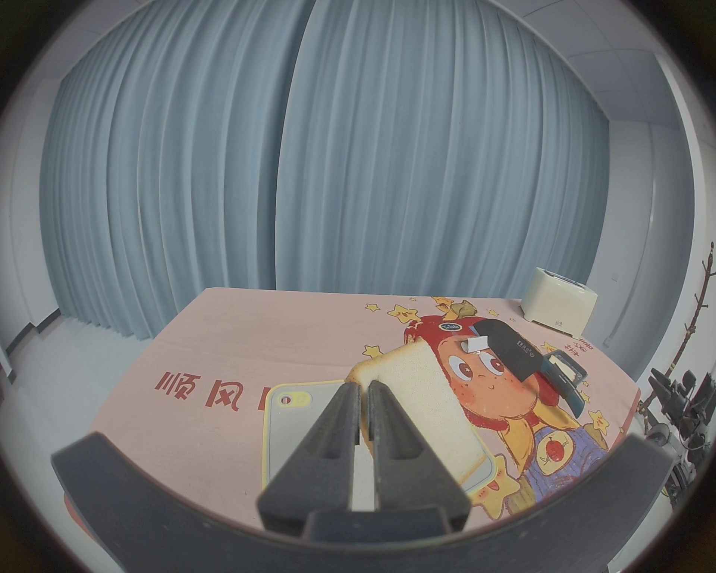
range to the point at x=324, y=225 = 928 mm
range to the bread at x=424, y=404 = 81 mm
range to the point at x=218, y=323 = 343 mm
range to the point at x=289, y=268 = 962 mm
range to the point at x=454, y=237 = 1057 mm
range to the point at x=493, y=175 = 927 mm
